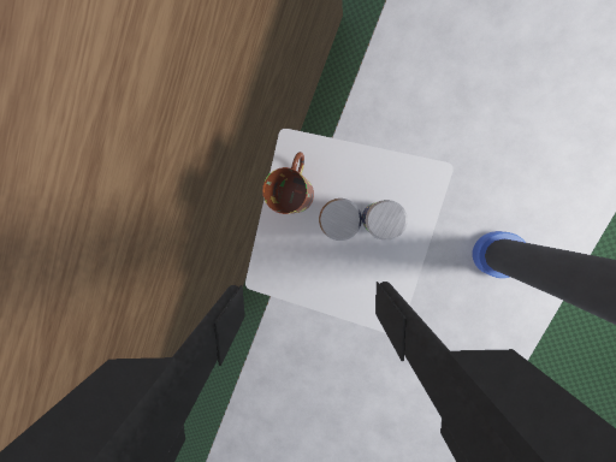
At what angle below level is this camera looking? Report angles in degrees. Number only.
79

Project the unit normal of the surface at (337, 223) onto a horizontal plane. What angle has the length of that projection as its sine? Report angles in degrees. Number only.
0

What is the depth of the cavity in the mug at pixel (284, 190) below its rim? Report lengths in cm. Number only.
9

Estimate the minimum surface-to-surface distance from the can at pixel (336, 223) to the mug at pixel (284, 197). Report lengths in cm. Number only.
3

